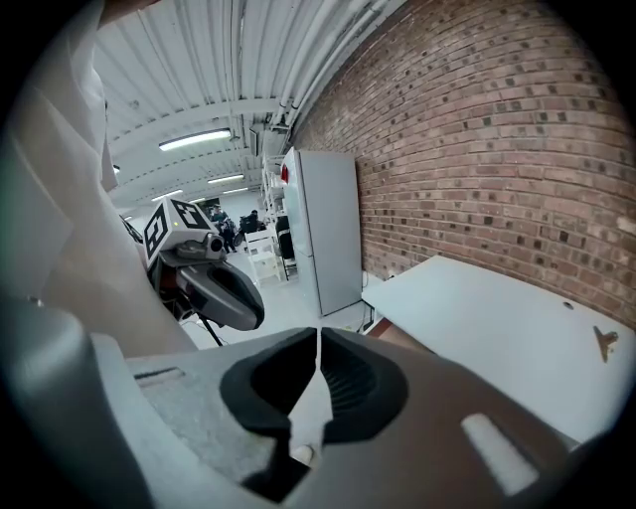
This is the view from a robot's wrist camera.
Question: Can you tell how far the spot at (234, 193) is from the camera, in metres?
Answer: About 4.02 m

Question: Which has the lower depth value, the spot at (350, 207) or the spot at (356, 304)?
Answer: The spot at (350, 207)

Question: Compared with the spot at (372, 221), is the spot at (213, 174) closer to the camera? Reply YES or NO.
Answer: NO

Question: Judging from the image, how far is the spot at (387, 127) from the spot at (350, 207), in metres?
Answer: About 0.71 m

